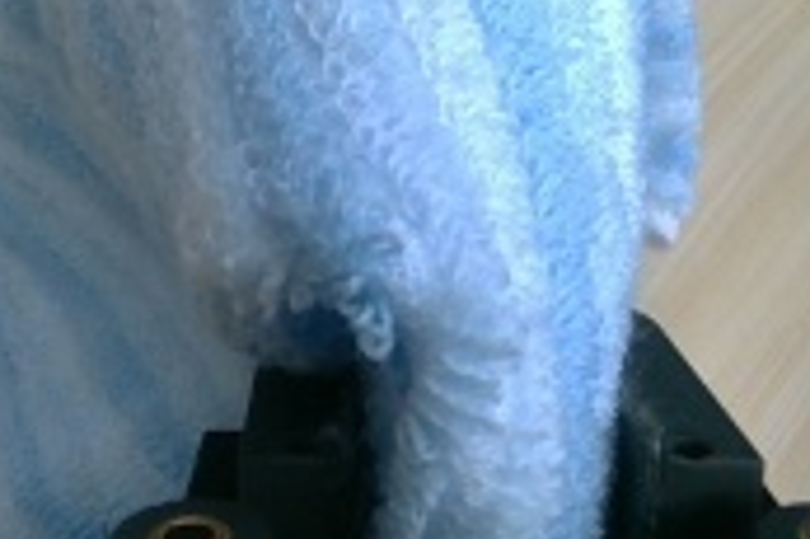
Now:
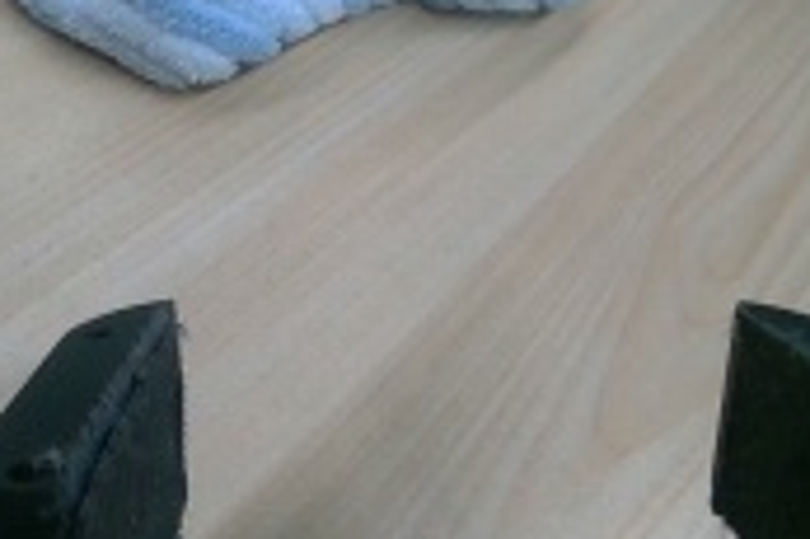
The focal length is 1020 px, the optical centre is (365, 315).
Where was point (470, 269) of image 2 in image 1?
out of view
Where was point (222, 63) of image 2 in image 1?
out of view
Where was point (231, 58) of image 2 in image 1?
out of view
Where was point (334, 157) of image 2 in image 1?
out of view
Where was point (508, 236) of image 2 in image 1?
out of view
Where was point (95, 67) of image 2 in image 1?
out of view
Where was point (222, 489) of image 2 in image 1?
out of view
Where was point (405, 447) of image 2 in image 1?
out of view
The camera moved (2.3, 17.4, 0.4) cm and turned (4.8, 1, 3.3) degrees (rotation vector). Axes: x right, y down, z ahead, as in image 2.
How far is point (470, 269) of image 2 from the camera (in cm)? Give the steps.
Same point in image 1: out of view, so can't triangulate
Depth ≈ 17.9 cm
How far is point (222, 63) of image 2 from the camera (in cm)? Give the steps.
Same point in image 1: out of view, so can't triangulate
Depth ≈ 16.8 cm
